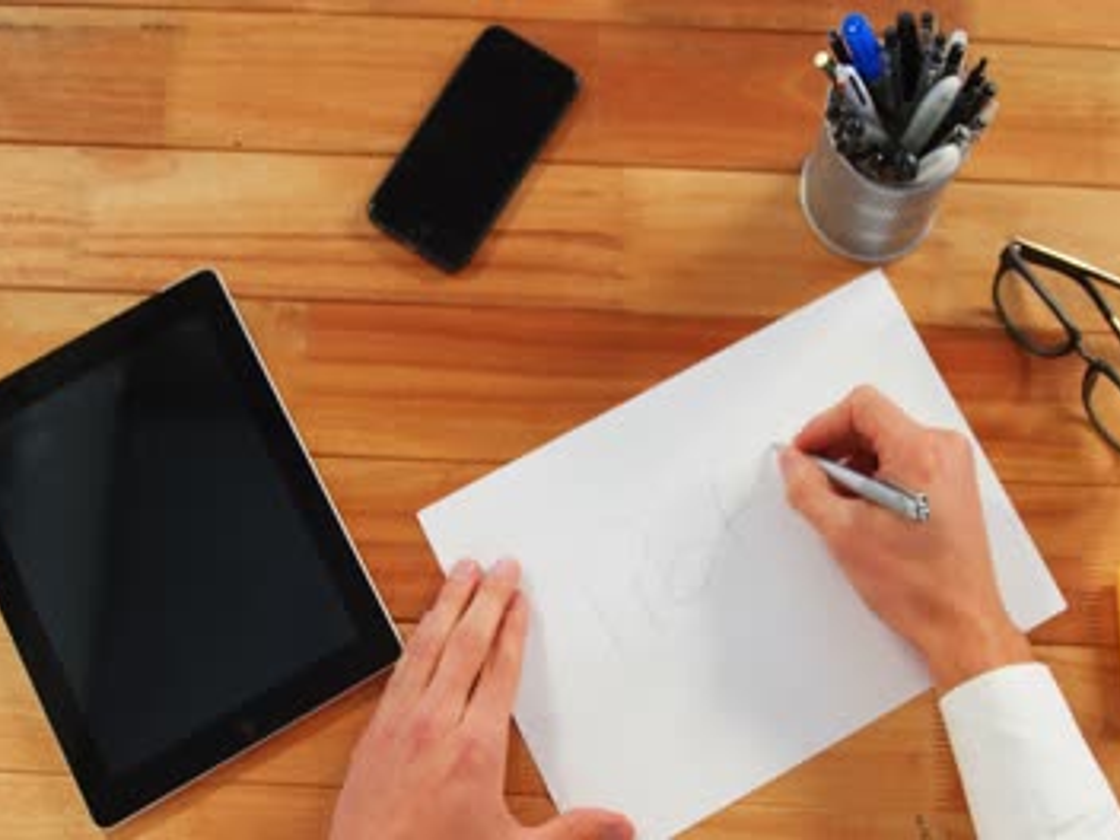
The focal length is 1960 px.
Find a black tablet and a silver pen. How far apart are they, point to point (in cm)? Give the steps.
Black tablet: at (157, 545), depth ~ 103.0 cm
Silver pen: at (876, 491), depth ~ 101.0 cm
Gap in the image plane ~ 37.5 cm
Depth gap = 103.0 - 101.0 = 2.0 cm
Distance = sqrt(gap in the image plane**2 + depth gap**2) = sqrt(37.5**2 + 2.0**2) = 37.6 cm
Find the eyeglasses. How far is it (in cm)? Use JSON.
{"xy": [1067, 338], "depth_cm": 106.4}
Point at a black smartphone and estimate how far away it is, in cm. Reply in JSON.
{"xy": [472, 147], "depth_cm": 107.9}
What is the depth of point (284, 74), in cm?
109.2
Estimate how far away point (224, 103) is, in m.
1.09
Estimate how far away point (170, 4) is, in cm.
109.7
